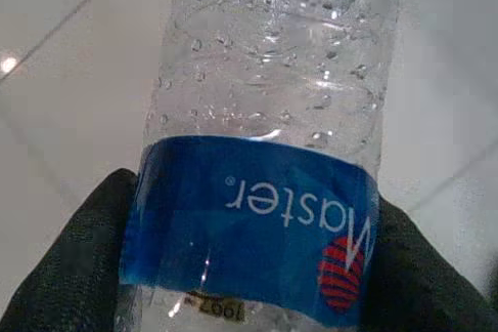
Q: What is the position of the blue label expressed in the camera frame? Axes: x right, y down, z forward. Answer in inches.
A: (0.5, 0.4, 2.6)
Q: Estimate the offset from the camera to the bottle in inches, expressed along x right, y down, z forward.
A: (0.3, 0.5, 2.6)
